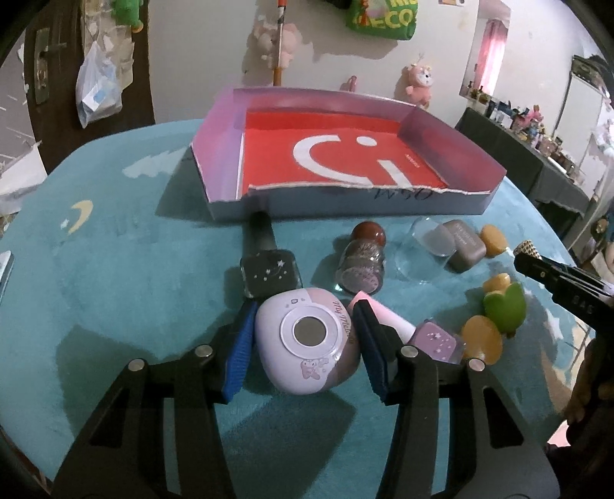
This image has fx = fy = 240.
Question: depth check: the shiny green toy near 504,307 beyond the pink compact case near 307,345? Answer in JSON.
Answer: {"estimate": true}

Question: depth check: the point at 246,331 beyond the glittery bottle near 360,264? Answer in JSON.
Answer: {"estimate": false}

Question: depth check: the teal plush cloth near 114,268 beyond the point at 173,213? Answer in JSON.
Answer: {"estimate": false}

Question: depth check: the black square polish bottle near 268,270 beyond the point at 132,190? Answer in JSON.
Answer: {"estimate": false}

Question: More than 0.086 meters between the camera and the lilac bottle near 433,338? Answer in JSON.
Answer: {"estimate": true}

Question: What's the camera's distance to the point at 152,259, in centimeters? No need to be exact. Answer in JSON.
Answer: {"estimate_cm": 15}

